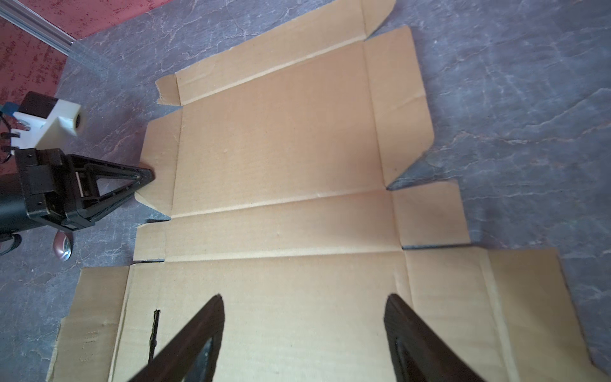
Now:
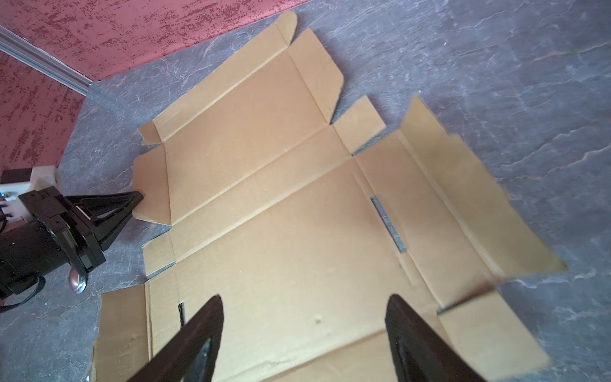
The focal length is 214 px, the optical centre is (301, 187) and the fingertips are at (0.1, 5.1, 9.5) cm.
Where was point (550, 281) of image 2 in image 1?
[573, 256]
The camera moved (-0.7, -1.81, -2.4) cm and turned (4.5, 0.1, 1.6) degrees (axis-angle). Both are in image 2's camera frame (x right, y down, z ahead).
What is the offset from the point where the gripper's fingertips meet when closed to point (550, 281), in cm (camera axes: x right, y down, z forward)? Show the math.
Match in image 1: (573, 256)
Lens distortion: small
With the camera's turn undone = (573, 256) rotated by (-4.5, -0.1, -1.6) degrees = (582, 267)
Disparity in x = 582 − 550 = 32 px
Pixels from centre = 582 − 301 = 281 px
Depth = (focal length × move right − pixels from centre × move ahead) ÷ disparity = (214 × (-0.7) − 281 × (-2.4)) ÷ 32 = (-149.8 − (-674.4)) ÷ 32 = 524.6 ÷ 32 = 16.4 cm
Right of the camera ≈ 19.1 cm
Down from the camera ≈ 6.8 cm
Offset = (right, down, depth) − fingertips = (19.1, 6.8, 16.4) − (0.1, 5.1, 9.5) = (19.0, 1.7, 6.9) cm
Between the fingers? no
